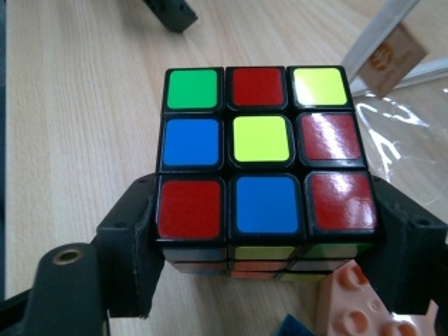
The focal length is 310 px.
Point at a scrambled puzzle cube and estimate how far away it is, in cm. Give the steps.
Position in the image: (267, 152)
Edges: (157, 174), (368, 171)
Apparent size = √((368 - 157)² + (174 - 171)²) = 211 px
Real size ≈ 5.4 cm
Depth = focal length · real size / apparent size = 310 · 5.4 / 211 = 7.9 cm
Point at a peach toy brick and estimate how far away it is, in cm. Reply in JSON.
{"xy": [355, 304], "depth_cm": 10.9}
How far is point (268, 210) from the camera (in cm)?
7.4
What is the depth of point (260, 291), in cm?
13.0
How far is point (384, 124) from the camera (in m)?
0.170
